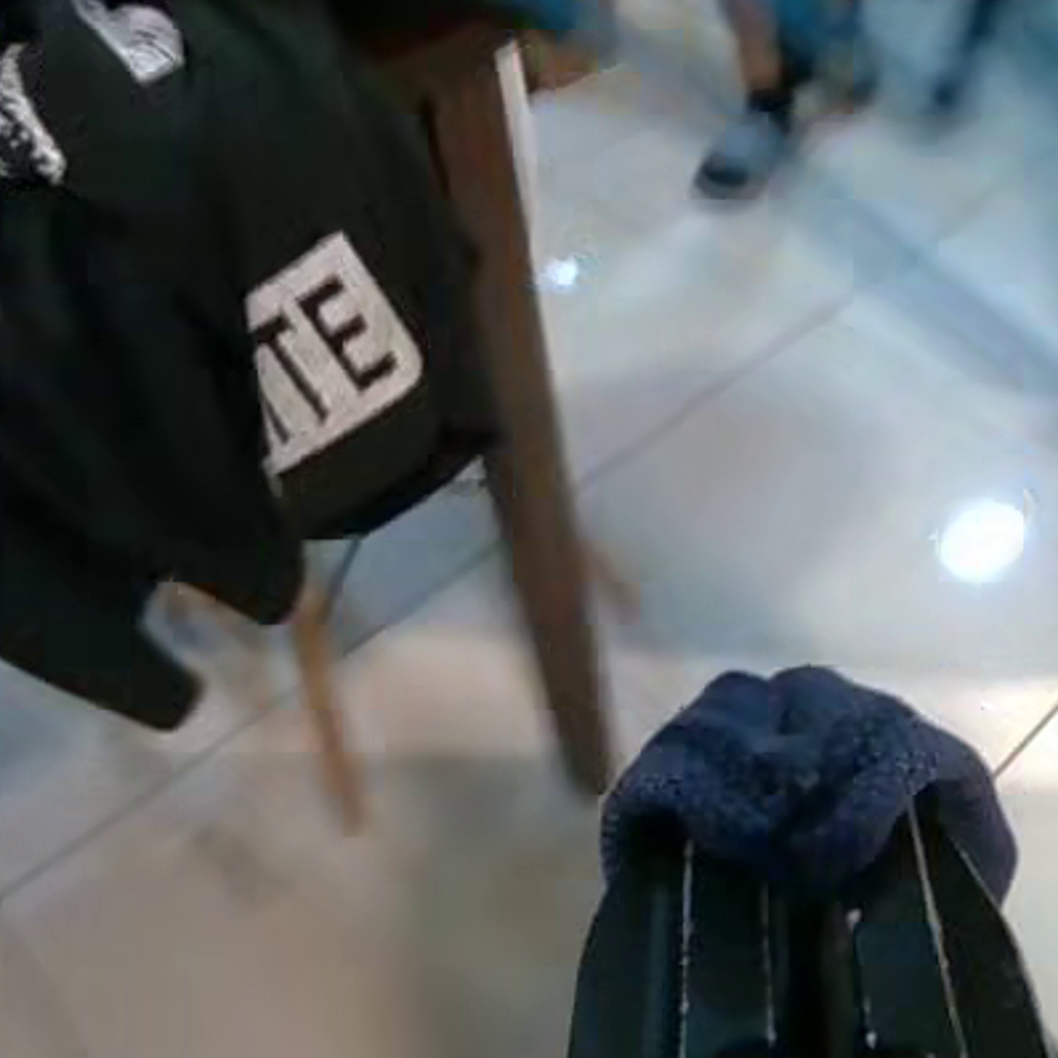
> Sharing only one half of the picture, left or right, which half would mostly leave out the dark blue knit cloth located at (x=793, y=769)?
left
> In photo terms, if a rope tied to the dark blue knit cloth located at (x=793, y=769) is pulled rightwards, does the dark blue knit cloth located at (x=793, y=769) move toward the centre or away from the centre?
away from the centre
